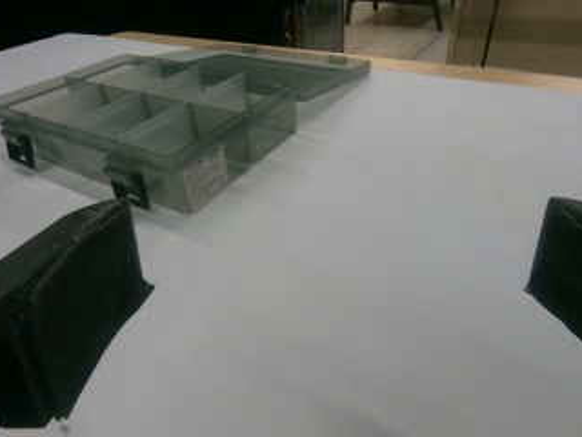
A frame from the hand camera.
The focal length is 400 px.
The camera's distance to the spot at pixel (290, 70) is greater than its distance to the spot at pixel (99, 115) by 16.1 centimetres.
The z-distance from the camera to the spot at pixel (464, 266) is 19.0 centimetres.
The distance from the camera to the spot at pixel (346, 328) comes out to 17.0 centimetres.
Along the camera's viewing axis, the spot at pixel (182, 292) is 19.5 centimetres out.
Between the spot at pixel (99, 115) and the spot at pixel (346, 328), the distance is 22.1 centimetres.
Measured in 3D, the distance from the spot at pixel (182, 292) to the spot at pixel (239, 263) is 3.1 centimetres.
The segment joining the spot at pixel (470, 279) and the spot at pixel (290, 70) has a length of 32.9 centimetres.
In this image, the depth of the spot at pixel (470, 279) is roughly 18.4 centimetres.
